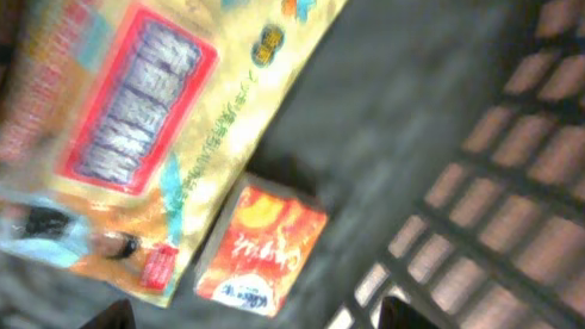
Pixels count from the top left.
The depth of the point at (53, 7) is 16.3 cm.
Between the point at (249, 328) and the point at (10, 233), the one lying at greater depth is the point at (249, 328).
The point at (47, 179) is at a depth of 17.9 cm.
